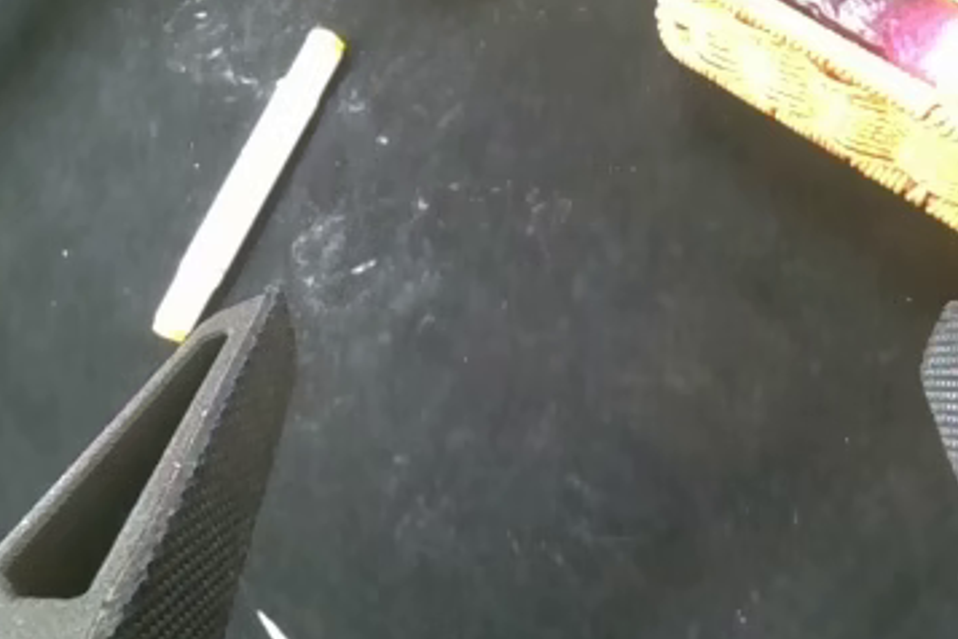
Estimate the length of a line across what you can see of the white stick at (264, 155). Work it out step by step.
Actual size ≈ 15.6 cm
Endpoints: (164, 336), (332, 33)
Apparent size = √((332 - 164)² + (336 - 33)²) = 346 px
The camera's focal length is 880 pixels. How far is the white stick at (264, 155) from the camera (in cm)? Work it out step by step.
Depth = focal length · actual size / apparent size = 880 · 15.6 / 346 = 39.7 cm
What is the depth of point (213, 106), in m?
0.42
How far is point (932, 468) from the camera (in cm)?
27.1
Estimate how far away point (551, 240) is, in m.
0.34
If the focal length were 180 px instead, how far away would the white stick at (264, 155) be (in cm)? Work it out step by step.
Depth = focal length · actual size / apparent size = 180 · 15.6 / 346 = 8.1 cm
